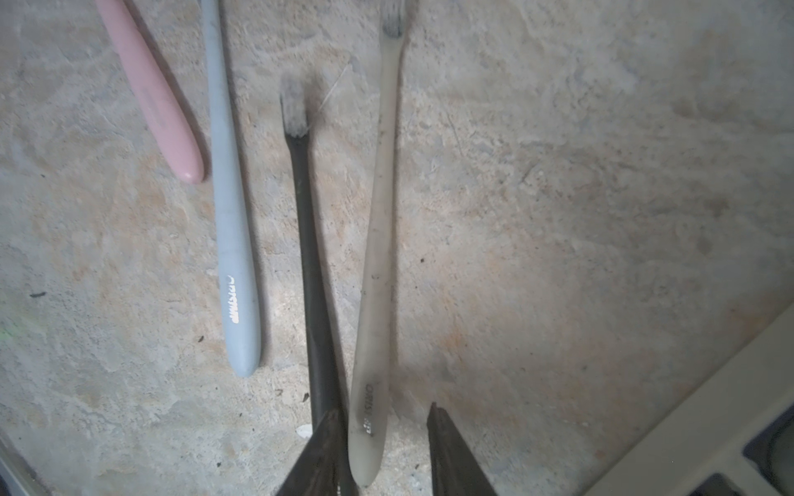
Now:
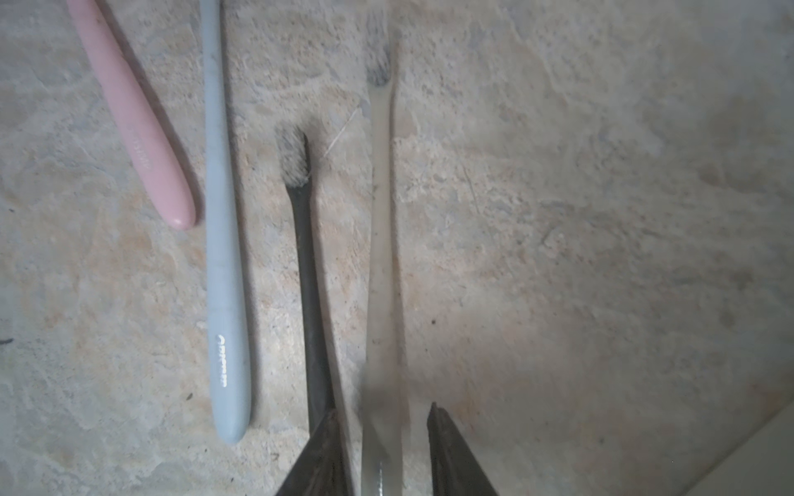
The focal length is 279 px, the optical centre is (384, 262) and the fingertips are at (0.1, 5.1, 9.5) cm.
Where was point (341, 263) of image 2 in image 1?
[336, 210]
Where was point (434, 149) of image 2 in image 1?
[419, 98]
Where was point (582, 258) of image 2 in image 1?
[561, 193]
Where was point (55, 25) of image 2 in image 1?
[78, 6]
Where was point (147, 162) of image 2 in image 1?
[160, 124]
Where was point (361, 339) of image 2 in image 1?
[356, 280]
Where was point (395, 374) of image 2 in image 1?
[387, 310]
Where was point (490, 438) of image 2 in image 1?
[478, 369]
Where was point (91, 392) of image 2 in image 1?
[114, 338]
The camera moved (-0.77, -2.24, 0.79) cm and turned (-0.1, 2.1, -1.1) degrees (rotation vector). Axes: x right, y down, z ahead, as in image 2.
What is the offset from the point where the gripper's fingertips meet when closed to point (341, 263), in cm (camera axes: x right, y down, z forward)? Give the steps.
Match in image 1: (336, 210)
Lens distortion: small
Without the rotation = (336, 210) rotated by (0.1, -2.1, 1.1) degrees = (326, 208)
Disparity in y = 208 - 263 = -55 px
Pixels from centre = 208 - 262 = -54 px
Depth = (focal length * move down - pixels from centre * move ahead) / disparity = (279 * (-2.24) - (-54) * 0.79) / (-55) = (-624.96 - (-42.66)) / (-55) = -582.3 / (-55) = 10.6 cm
Right of the camera = (x - centre x) * depth / focal length = (341 - 384) * 10.6 / 279 = -1.6 cm
Down from the camera = (y - centre y) * depth / focal length = (263 - 262) * 10.6 / 279 = 0.0 cm
Offset = (right, down, depth) - fingertips = (-1.6, 0.0, 10.6) - (0.1, 5.1, 9.5) = (-1.7, -5.1, 1.1) cm
Between the fingers? no
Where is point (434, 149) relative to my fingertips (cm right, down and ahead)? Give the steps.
Match in image 1: (419, 98)
Lens distortion: small, but non-square pixels can throw off triangulation
Depth ≈ 10.8 cm
Right of the camera ≈ 1.9 cm
Down from the camera ≈ -4.1 cm
Offset = (right, down, depth) - fingertips = (1.9, -4.1, 10.8) - (0.1, 5.1, 9.5) = (1.8, -9.2, 1.3) cm
Between the fingers? no
